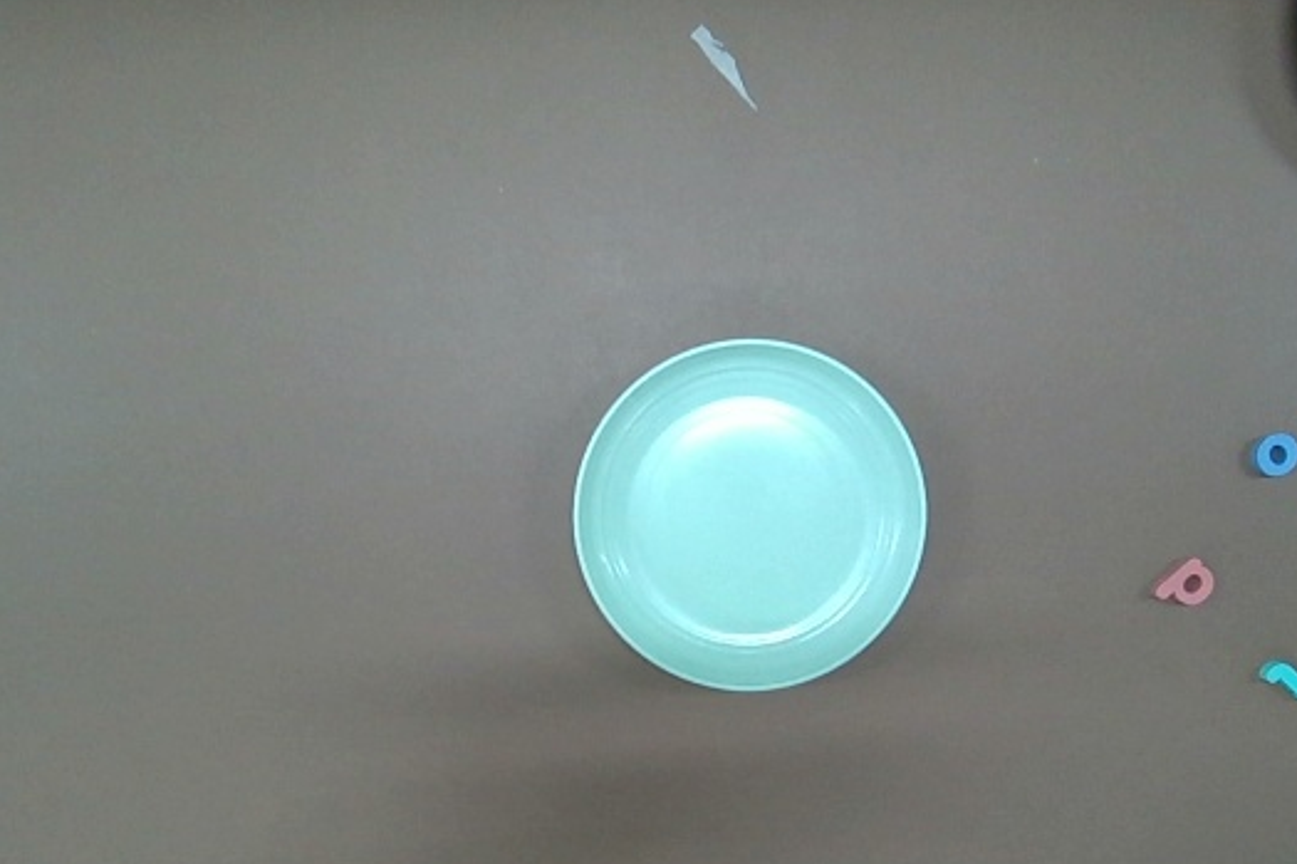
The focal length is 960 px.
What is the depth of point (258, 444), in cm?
55.4
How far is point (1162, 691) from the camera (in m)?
0.577
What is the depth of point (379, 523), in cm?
56.0
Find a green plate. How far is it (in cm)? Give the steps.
Location: (751, 511)
Edges: (575, 514), (924, 514)
Size in pixels = 924 − 575 = 349 px
Physical size ≈ 19.5 cm
Depth = focal length × physical size ÷ size in pixels = 960 × 19.5 ÷ 349 = 53.6 cm
